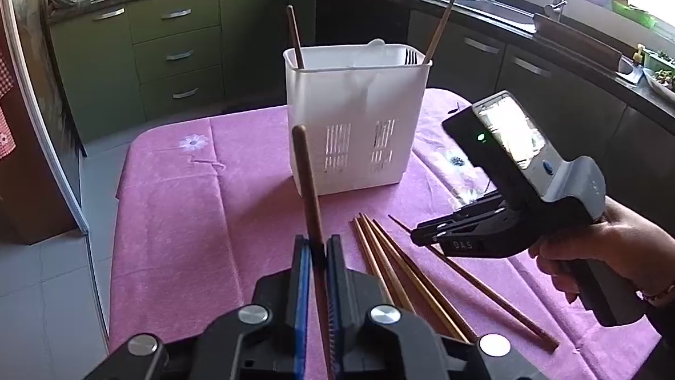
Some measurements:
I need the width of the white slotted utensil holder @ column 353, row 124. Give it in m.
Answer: 0.140
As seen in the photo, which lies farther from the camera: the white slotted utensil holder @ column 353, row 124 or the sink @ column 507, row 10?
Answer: sink
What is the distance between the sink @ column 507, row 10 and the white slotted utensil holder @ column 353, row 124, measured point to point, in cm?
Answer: 127.3
